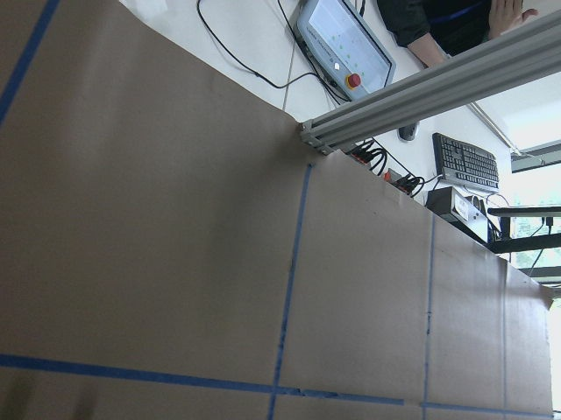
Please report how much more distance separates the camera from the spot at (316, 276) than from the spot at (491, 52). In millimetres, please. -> 183
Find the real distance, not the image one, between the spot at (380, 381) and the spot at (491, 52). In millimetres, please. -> 534
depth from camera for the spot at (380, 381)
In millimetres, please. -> 698
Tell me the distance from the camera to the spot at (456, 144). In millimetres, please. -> 1281
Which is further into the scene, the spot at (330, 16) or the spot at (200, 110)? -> spot at (330, 16)
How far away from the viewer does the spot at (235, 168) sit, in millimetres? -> 555
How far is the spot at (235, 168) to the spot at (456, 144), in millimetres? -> 962
